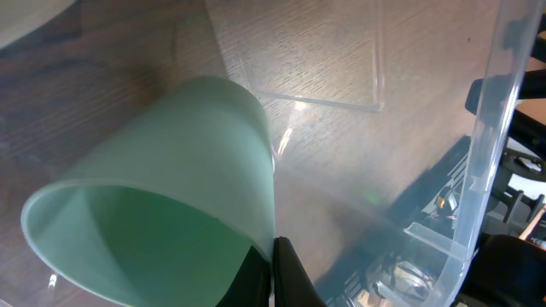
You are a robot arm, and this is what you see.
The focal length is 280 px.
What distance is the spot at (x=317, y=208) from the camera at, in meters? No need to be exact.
Approximately 0.28 m

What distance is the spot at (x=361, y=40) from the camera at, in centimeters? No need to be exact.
Approximately 23 cm

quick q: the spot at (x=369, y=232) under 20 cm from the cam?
Nope

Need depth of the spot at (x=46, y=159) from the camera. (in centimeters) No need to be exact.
Approximately 13 cm

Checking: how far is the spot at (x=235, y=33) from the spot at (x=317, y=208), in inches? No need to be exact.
Approximately 7 in

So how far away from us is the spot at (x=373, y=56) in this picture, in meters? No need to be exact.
Approximately 0.25 m

